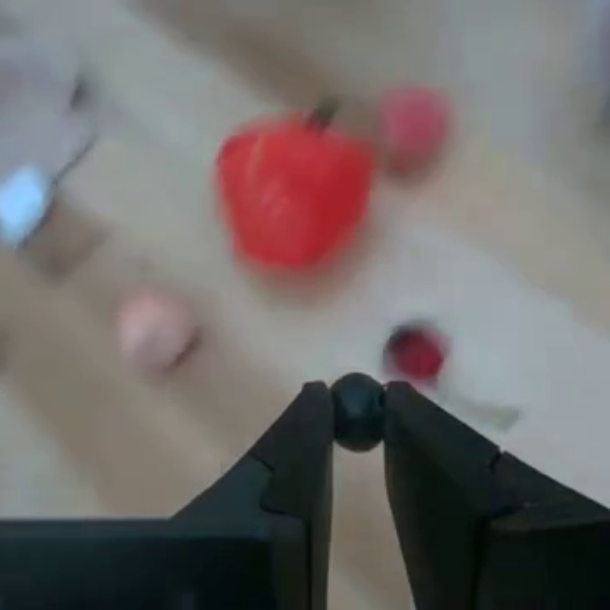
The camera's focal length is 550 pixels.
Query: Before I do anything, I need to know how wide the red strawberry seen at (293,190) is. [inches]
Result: 2.2 inches
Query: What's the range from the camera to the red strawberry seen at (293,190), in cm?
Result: 18.9 centimeters
